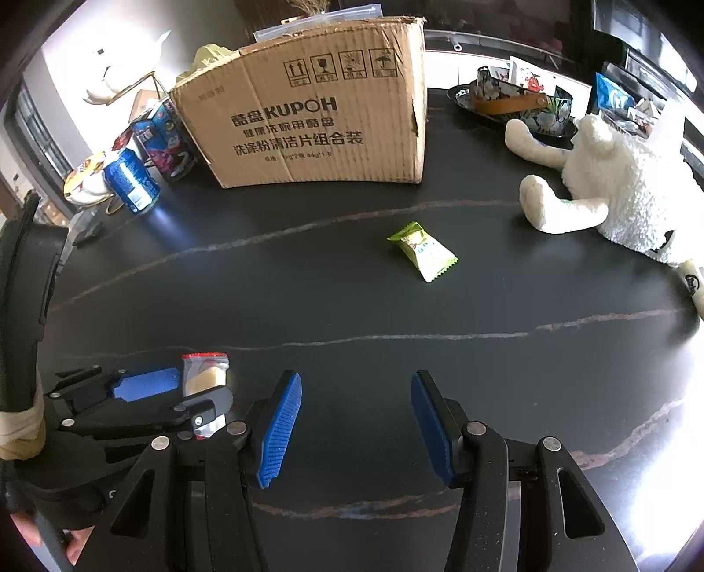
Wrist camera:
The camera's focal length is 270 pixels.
- How far is the spot at pixel (x=503, y=380) away from the spot at pixel (x=414, y=186)?
A) 65.6 cm B) 28.1 cm C) 18.4 cm D) 43.0 cm
- C
- Report the depth value at the spot at pixel (x=295, y=450).
A) 14.4 cm B) 30.9 cm
- A
- what is distance of the spot at pixel (x=394, y=473) to the camera
A) 4.7 cm B) 7.9 cm C) 13.0 cm D) 2.9 cm
- C
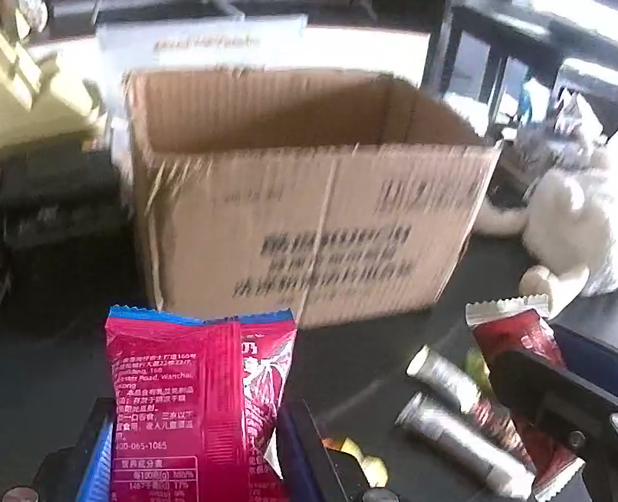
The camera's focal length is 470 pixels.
- How far is the spot at pixel (x=131, y=421) away from the spot at pixel (x=322, y=246)?
A) 14.5 cm B) 21.3 cm C) 9.9 cm
- B
- Report the depth value at the spot at pixel (x=54, y=38).
A) 109.5 cm B) 443.6 cm C) 54.4 cm D) 220.4 cm
- A
- what is distance of the spot at pixel (x=322, y=246) to the camera
A) 30.1 cm B) 16.7 cm
- A
